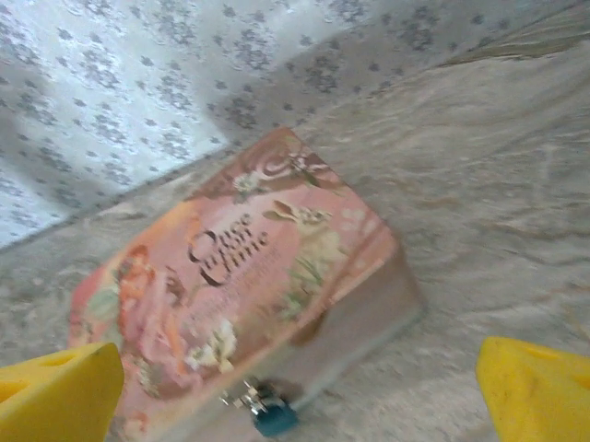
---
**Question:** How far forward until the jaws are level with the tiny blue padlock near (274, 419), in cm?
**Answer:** Something like 7.7 centimetres.

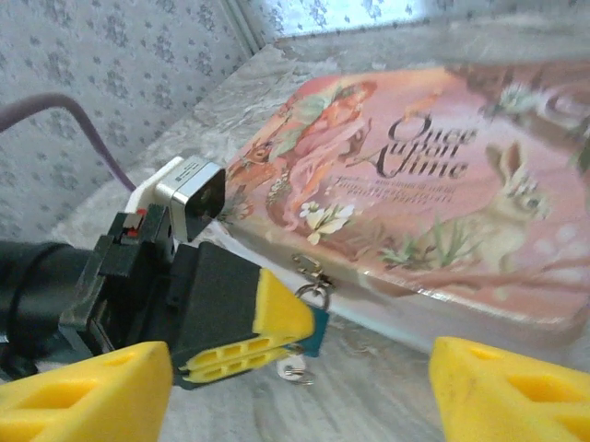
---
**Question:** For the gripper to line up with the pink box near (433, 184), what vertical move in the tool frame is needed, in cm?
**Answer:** Shift 0.8 centimetres up to line up.

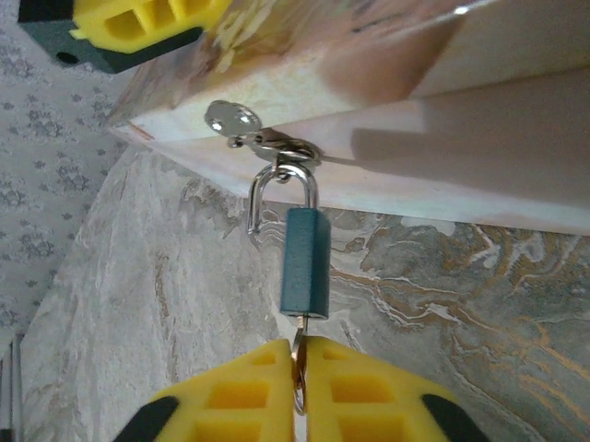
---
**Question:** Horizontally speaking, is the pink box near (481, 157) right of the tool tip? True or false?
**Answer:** true

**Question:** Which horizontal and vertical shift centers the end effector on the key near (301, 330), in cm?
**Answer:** Approximately 0.0 centimetres right and 0.9 centimetres up.

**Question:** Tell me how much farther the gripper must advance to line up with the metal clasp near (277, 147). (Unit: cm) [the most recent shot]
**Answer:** About 3.2 centimetres, forward only.

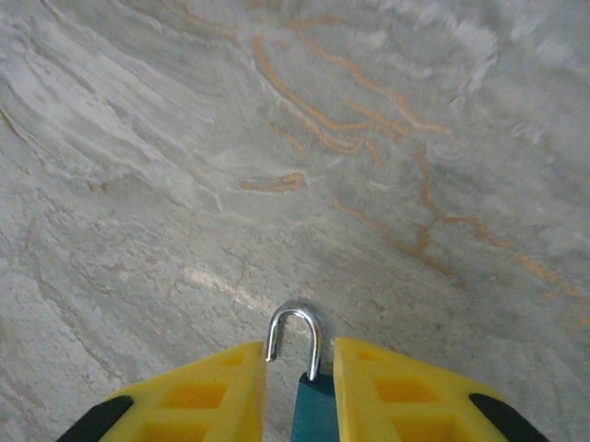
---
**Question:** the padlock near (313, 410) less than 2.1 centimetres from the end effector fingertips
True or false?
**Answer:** false

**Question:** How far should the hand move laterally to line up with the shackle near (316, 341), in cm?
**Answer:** Probably 0.6 centimetres right.

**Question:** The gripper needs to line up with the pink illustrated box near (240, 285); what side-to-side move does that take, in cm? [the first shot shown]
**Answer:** It comes to 3.7 centimetres left.

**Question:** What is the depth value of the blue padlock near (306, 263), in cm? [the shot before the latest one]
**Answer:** About 8.4 centimetres from the camera.

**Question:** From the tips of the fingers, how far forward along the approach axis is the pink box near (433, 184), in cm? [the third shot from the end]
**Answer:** I'd say 11.1 centimetres.

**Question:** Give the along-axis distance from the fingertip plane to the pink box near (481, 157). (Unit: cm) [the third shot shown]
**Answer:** About 0.6 centimetres.

